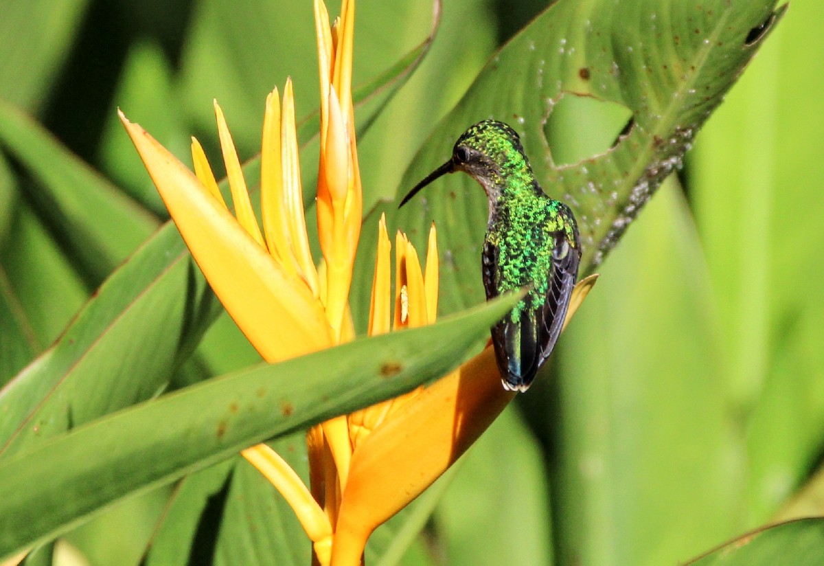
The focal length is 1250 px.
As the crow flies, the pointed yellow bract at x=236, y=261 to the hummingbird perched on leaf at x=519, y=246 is 11.4 centimeters.
